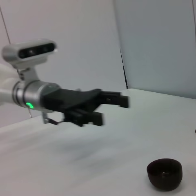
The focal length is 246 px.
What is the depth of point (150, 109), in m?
0.72
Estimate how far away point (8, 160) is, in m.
0.56
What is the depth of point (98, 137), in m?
0.59
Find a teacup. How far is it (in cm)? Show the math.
Position in the image: (164, 174)
Opposite edges: (147, 174), (182, 174)
Apparent span = 182 - 147 = 35 px
Actual span: about 4.8 cm
Distance from the camera = focal length * actual span / apparent span = 246 * 4.8 / 35 = 33.7 cm
